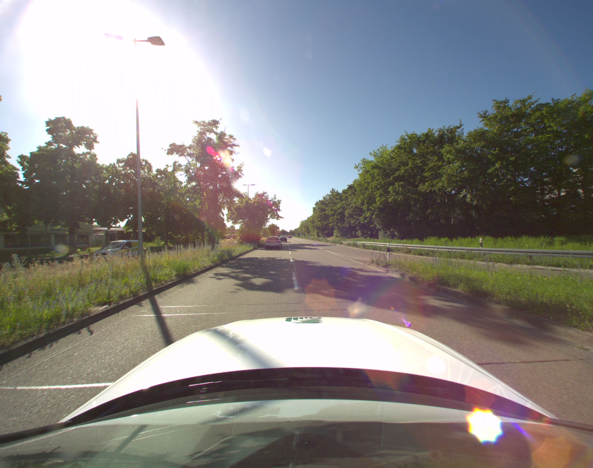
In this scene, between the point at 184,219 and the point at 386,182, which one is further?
the point at 184,219

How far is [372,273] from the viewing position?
8.54 m

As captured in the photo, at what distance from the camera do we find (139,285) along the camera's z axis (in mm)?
5698

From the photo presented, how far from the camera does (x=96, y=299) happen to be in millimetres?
4629

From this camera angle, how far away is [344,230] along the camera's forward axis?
47783mm

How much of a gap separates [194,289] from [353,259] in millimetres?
9144

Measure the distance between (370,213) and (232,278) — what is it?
25.3 meters

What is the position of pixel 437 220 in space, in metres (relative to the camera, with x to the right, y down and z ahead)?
(14.86, -1.35, 24.15)

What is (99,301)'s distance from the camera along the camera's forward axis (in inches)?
182

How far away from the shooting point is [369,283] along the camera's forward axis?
6.84 m

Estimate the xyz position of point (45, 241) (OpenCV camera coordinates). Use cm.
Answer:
(-3553, 126, 3085)

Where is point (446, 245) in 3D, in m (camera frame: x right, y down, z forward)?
(11.63, 1.02, 17.75)

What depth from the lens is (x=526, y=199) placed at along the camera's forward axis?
1805cm

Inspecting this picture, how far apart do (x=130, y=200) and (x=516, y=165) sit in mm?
42213

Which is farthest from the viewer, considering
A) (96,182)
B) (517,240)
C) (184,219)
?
(184,219)

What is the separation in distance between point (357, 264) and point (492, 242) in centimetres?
1240

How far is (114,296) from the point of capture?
16.5 ft

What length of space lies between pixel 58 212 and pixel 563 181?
4862 centimetres

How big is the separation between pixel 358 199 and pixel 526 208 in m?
16.7

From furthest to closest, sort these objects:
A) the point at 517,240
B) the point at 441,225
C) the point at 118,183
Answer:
1. the point at 118,183
2. the point at 441,225
3. the point at 517,240

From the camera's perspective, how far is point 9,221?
23.2 metres

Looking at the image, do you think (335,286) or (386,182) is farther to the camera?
(386,182)

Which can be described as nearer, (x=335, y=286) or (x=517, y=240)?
(x=335, y=286)
